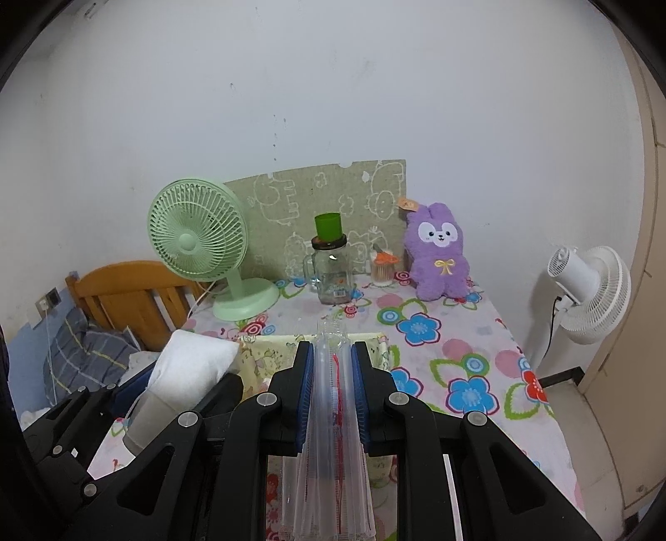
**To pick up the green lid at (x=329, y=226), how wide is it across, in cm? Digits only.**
4.9

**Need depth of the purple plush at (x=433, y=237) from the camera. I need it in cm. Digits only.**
50.8

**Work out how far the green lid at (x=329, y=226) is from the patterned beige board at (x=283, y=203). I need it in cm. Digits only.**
18.6

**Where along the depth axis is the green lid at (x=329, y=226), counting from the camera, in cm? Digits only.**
48.4

